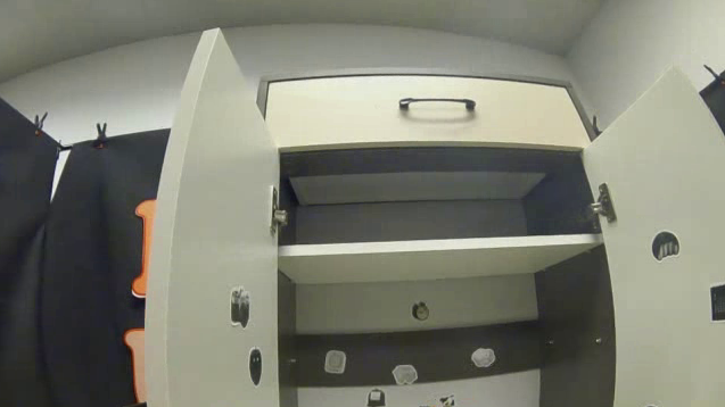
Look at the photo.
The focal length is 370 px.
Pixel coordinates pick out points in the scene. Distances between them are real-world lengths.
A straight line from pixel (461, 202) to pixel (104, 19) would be 2.265 m long.
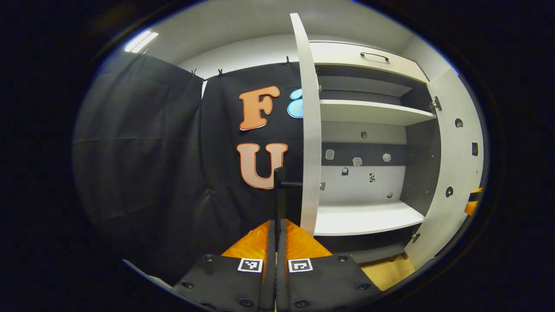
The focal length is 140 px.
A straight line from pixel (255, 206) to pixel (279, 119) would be 0.526 m long.
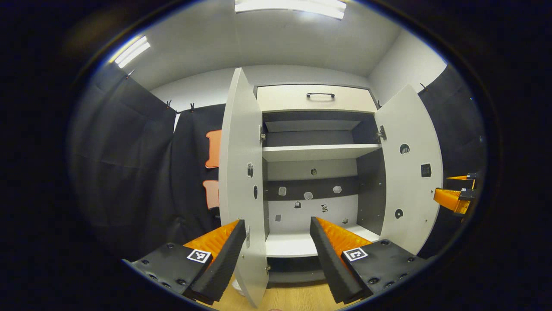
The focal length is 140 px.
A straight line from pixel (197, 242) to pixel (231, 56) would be 2.137 m long.
